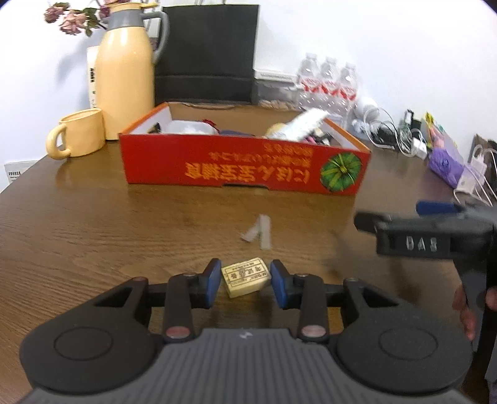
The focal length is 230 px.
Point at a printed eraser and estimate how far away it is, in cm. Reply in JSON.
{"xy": [245, 277], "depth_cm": 14.6}
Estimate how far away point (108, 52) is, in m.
0.324
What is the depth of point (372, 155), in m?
0.501
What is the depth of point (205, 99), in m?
0.534
